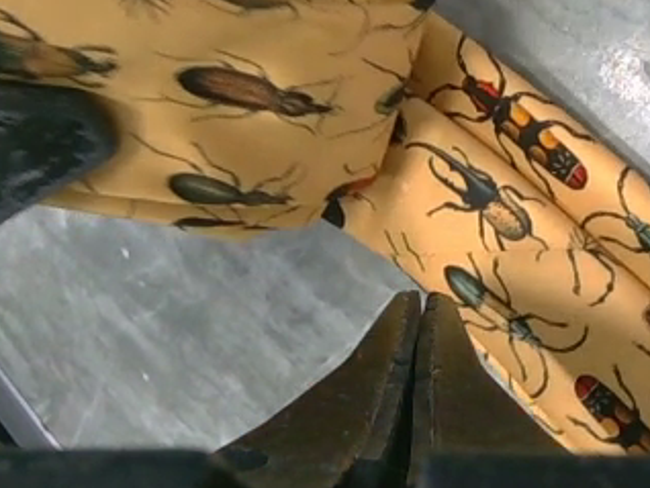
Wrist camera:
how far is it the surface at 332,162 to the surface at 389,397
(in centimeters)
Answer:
Looks like 6.4 cm.
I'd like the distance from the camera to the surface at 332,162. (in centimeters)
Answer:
Approximately 15.0 cm.
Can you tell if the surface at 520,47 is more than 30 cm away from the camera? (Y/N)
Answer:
N
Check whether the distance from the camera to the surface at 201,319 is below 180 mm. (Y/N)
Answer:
N
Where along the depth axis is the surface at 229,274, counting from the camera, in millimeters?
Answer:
235 mm, roughly.
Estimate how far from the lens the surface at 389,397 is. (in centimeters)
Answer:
It's roughly 9.5 cm from the lens.
